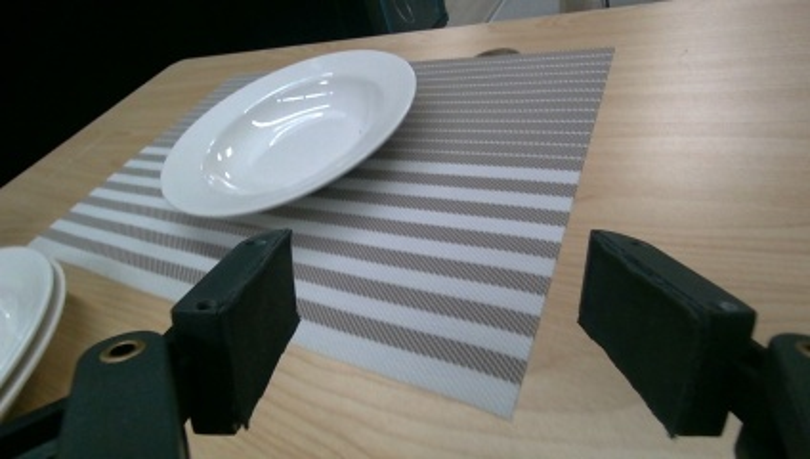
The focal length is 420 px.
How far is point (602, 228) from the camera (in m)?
0.213
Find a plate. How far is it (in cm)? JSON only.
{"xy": [293, 129], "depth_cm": 37.5}
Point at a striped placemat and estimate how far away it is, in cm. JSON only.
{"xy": [428, 234], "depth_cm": 24.7}
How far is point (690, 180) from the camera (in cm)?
21.7
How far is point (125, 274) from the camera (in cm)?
31.1
